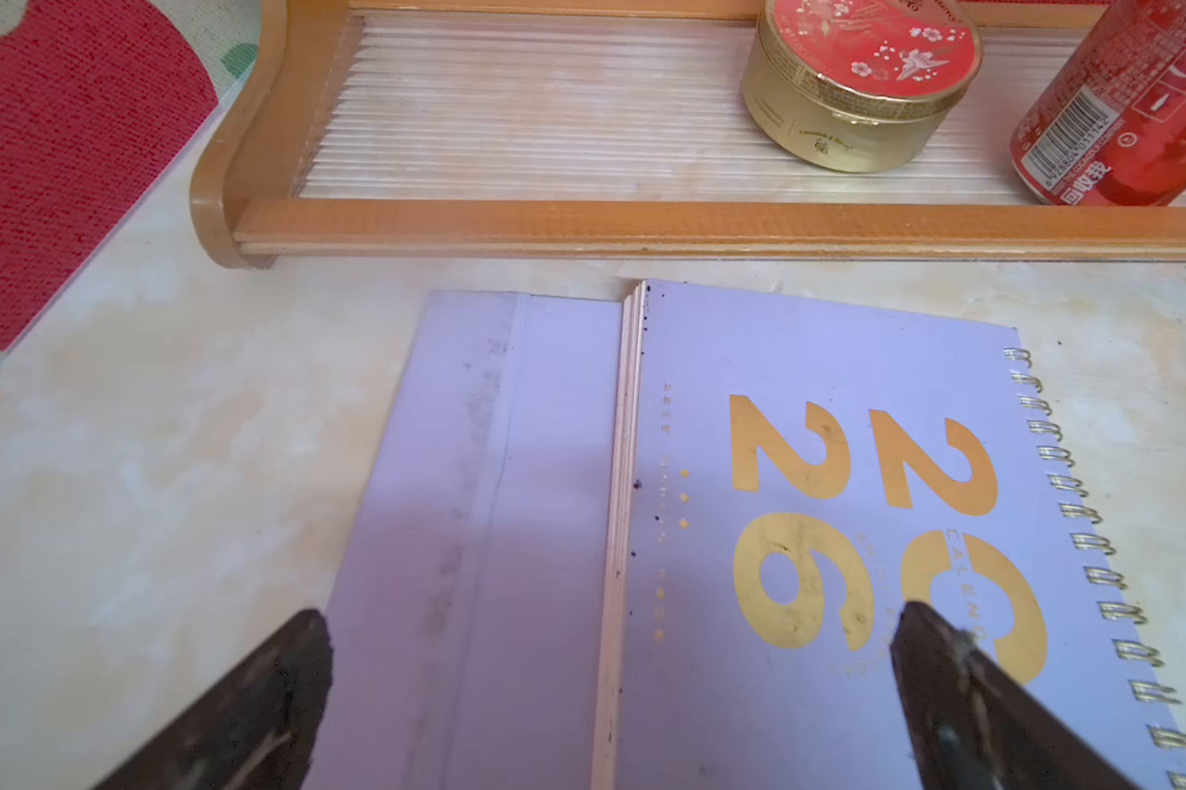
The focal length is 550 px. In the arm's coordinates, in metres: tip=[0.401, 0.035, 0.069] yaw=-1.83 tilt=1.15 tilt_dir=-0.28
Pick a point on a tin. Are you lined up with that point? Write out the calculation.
Tin: at (862, 66)
Spot straight below the gripper: (593, 679)
Gap right in the image: about 0.111 m
Gap up in the image: about 0.205 m
Image right, in the arm's axes = (cos(yaw), sin(yaw)) = (cos(-1.83), sin(-1.83)) = (-0.256, -0.967)
Image up, in the arm's axes = (-sin(yaw), cos(yaw)) = (0.967, -0.256)
Move = gap right * image right + gap up * image up = 0.111 * (-0.256, -0.967) + 0.205 * (0.967, -0.256) = (0.170, -0.160) m
Target = tip + move = (0.401, 0.035) + (0.170, -0.160) = (0.571, -0.125) m
Distance to move = sqrt(0.170^2 + (-0.160)^2) = 0.233 m
Lined up (within 0.02 m)? 0.233 >= 0.02, so no
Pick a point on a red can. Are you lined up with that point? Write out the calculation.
Red can: at (1120, 104)
Spot straight below the gripper: (593, 679)
Gap right in the image: about 0.194 m
Gap up in the image: about 0.168 m
Image right, in the arm's axes = (cos(yaw), sin(yaw)) = (cos(-1.83), sin(-1.83)) = (-0.256, -0.967)
Image up, in the arm's axes = (-sin(yaw), cos(yaw)) = (0.967, -0.256)
Move = gap right * image right + gap up * image up = 0.194 * (-0.256, -0.967) + 0.168 * (0.967, -0.256) = (0.113, -0.231) m
Target = tip + move = (0.401, 0.035) + (0.113, -0.231) = (0.514, -0.196) m
Distance to move = sqrt(0.113^2 + (-0.231)^2) = 0.257 m
Lined up (within 0.02 m)? 0.257 >= 0.02, so no
